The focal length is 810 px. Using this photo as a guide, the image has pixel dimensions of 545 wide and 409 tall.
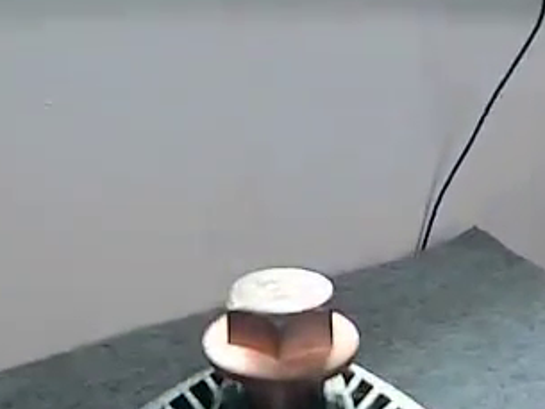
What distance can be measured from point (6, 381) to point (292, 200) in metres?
0.205

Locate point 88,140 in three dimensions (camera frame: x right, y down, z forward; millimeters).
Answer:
(-94, -33, 419)

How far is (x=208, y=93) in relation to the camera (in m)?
0.456

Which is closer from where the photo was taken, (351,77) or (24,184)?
(24,184)

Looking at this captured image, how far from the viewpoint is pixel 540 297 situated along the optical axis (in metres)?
0.582

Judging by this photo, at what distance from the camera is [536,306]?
0.565m

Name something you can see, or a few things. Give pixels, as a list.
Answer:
- copper bolt (283, 345)

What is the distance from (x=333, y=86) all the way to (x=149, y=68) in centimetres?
13.3

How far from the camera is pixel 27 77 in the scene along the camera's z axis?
1.284 feet

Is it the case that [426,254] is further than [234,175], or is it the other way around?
[426,254]

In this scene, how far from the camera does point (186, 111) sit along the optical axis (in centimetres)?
44.9

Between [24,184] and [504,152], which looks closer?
[24,184]

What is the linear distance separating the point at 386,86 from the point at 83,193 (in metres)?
0.227

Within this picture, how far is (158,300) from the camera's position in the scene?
471mm

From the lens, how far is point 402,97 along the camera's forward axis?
1.841 feet

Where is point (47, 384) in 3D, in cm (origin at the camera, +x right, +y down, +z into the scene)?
(-11.3, 9.1, 40.6)

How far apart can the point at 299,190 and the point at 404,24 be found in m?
0.131

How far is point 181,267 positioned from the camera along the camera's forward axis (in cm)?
47.5
